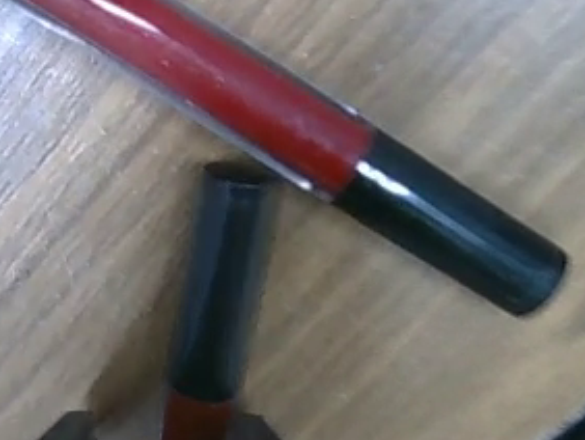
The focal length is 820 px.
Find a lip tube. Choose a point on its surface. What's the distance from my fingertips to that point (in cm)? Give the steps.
Where the fingertips would meet: pixel (163, 432), depth ≈ 14.9 cm
Lip tube: pixel (310, 138), depth ≈ 11.9 cm
Forward = object depth - fingertip depth = 11.9 - 14.9 = -3.0 cm
Right of the fingertips ≈ 2.3 cm
Down from the fingertips ≈ -4.7 cm
Straight-line distance = √(forward² + right² + down²) = √((-3.0)² + 2.3² + (-4.7)²) = 6.0 cm
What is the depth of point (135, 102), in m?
0.129
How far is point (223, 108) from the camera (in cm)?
11.9
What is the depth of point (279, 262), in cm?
13.9
